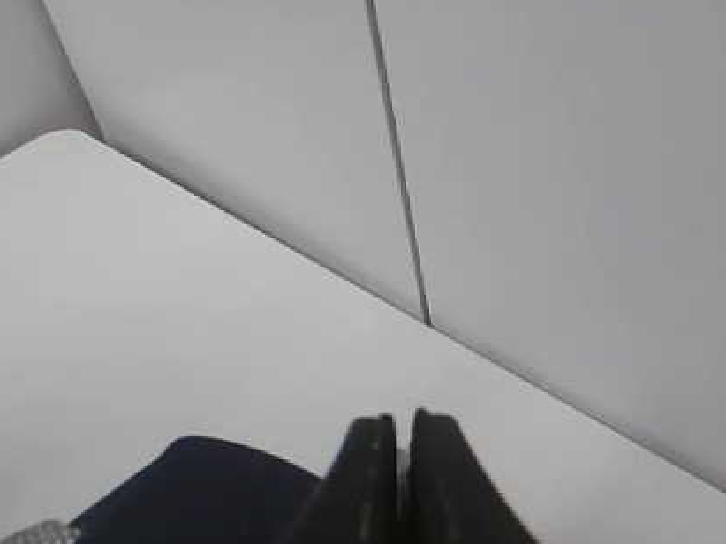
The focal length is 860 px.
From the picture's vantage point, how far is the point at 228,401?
0.467 meters

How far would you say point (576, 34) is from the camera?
0.292m

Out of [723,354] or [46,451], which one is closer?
[723,354]

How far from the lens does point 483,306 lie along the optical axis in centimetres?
43.1

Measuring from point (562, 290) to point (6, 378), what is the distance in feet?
1.096

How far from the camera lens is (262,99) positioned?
0.495 m

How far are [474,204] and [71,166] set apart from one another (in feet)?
1.364

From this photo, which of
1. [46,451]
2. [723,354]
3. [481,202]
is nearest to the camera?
[723,354]

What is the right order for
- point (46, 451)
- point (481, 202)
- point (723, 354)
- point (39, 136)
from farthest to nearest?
point (39, 136)
point (46, 451)
point (481, 202)
point (723, 354)

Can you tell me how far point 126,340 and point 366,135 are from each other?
7.97 inches

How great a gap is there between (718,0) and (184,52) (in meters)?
0.365

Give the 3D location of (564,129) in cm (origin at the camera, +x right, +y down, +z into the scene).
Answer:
(7.5, -5.3, 32.1)

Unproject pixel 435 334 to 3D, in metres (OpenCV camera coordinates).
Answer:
(0.040, 0.034, 0.470)

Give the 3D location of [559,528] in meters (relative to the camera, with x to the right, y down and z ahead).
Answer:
(0.084, 0.110, 0.367)

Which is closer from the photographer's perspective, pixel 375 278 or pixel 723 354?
pixel 723 354

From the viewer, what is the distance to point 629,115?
0.964ft

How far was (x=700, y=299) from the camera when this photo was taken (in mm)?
315

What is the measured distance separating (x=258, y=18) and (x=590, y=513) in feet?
0.949

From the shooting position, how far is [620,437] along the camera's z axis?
0.394m

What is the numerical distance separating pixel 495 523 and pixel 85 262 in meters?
0.546

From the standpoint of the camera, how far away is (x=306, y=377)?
468 mm

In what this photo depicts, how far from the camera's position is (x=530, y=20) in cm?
30.4

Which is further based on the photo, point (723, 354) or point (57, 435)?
point (57, 435)
